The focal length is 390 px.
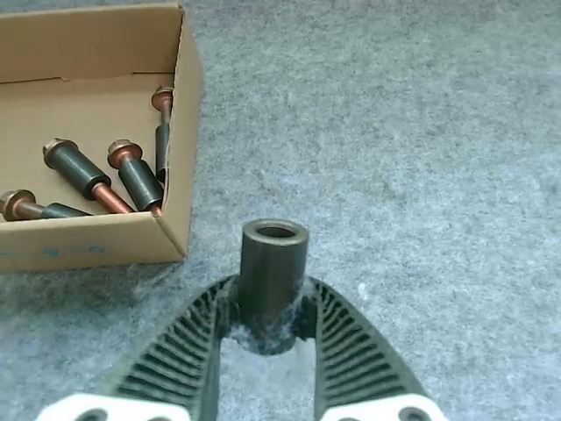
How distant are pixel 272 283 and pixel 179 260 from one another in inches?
4.85

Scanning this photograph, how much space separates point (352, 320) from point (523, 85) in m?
0.247

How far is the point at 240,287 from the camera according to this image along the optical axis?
0.114 m

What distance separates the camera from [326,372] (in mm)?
87

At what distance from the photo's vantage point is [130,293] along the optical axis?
21.2 centimetres

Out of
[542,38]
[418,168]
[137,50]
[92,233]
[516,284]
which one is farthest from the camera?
[542,38]

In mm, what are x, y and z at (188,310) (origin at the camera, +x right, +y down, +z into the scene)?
(-27, 26, 104)

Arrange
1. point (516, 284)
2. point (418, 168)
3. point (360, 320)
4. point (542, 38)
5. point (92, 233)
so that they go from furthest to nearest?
point (542, 38), point (418, 168), point (516, 284), point (92, 233), point (360, 320)

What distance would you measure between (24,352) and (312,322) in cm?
16.9

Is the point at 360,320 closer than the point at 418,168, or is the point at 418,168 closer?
the point at 360,320

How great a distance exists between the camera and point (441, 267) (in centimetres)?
21.1

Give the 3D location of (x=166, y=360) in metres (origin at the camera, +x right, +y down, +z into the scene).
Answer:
(-0.027, 0.033, 0.087)

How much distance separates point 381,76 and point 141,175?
0.175 meters

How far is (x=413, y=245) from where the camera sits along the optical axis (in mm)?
218

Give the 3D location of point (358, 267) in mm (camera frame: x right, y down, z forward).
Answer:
(37, 30, 213)

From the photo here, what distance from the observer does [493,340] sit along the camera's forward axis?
19.3 centimetres

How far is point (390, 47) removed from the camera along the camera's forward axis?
11.52 inches

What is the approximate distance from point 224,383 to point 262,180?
0.378 feet

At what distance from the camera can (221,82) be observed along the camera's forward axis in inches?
11.18

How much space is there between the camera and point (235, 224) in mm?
228

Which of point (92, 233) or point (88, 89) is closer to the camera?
point (92, 233)

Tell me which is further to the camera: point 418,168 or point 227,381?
point 418,168

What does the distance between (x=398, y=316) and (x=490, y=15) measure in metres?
0.250
